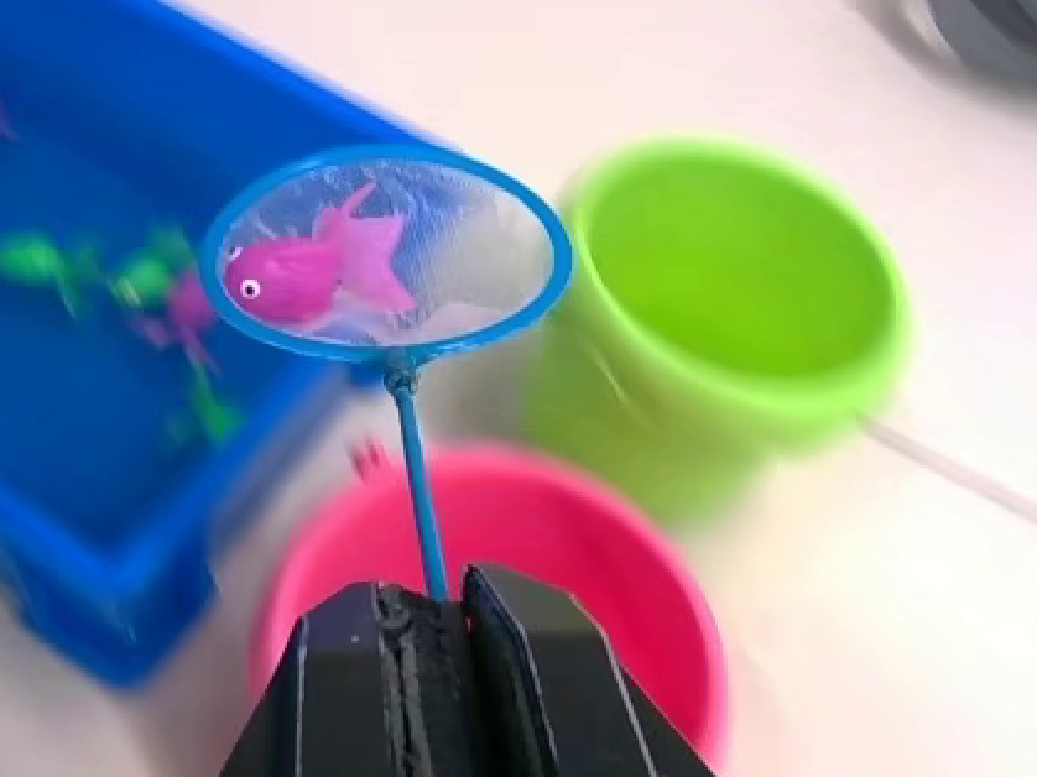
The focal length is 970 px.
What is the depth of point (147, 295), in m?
0.332
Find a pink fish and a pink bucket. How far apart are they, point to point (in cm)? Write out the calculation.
Pink fish: at (290, 283), depth ~ 19.9 cm
Pink bucket: at (516, 510), depth ~ 26.9 cm
Gap in the image plane ~ 7.3 cm
Depth gap = 26.9 - 19.9 = 7.0 cm
Straight-line distance = sqrt(gap in the image plane**2 + depth gap**2) = sqrt(7.3**2 + 7.0**2) = 10.1 cm
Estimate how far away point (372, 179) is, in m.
0.210
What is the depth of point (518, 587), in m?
0.079
